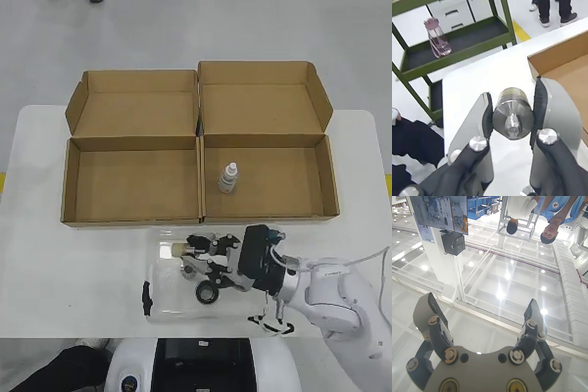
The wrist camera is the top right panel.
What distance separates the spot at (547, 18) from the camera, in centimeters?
181.4cm

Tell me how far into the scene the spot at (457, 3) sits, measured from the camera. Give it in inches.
71.2in

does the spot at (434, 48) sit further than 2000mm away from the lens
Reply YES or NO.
NO

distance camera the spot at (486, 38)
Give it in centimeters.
109.1cm

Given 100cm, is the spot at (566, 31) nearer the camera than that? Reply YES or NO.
YES

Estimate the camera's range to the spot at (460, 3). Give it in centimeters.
181.0cm

